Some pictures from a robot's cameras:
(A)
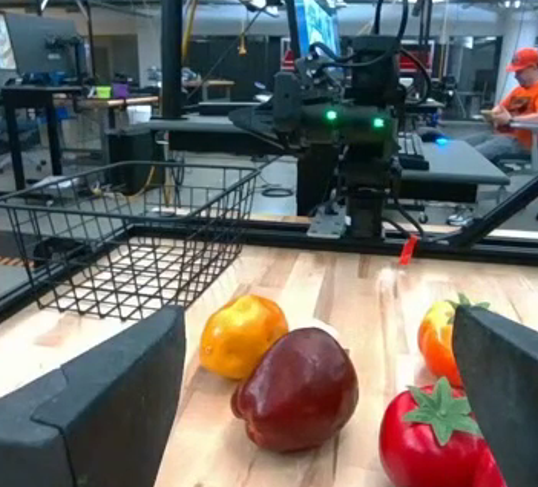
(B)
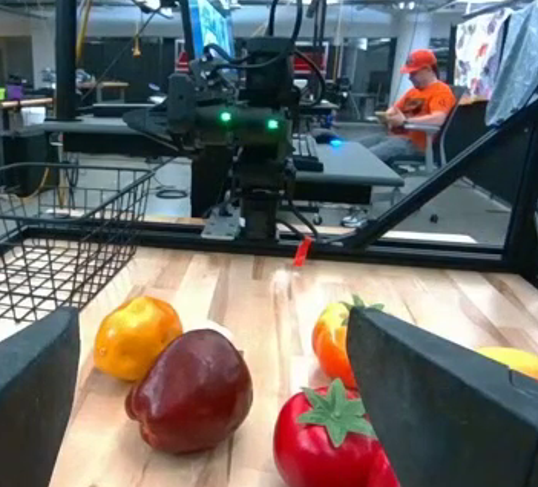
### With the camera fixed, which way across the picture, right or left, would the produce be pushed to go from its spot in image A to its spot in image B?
left

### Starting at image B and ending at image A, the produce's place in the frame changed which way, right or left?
right

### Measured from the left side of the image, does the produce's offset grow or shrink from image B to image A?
grow

